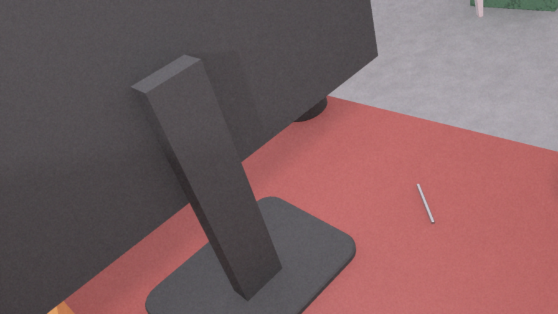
Report the depth value at point <262, 222>. Give it in cm. Round it. -> Depth: 49 centimeters.
please estimate depth for point <252, 91>
Give it in cm. Round it. -> Roughly 46 centimeters from the viewpoint.
Point <262, 222> from point <252, 91>, distance in cm? Round it. -> roughly 14 centimeters
